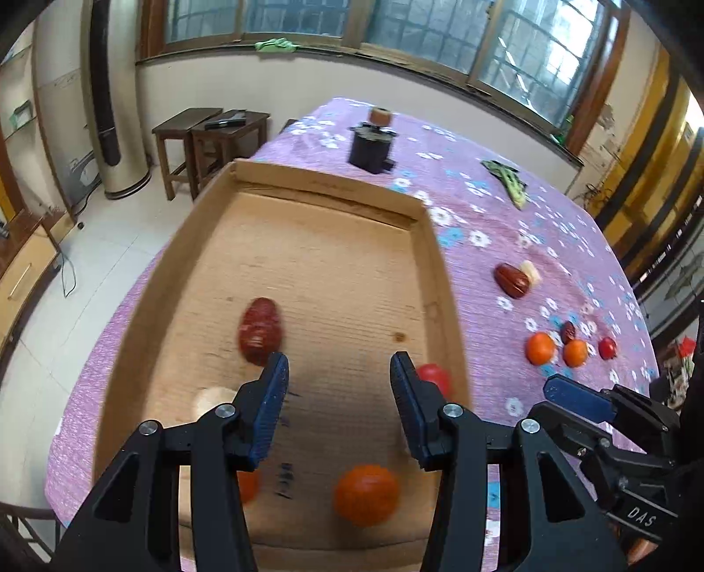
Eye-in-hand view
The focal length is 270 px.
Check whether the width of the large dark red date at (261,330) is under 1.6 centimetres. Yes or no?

no

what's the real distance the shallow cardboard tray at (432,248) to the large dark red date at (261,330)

16.8 centimetres

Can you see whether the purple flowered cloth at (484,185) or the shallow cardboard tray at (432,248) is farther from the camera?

the purple flowered cloth

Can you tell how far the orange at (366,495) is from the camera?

10.5 centimetres

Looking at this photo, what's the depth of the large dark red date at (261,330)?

15.2 centimetres

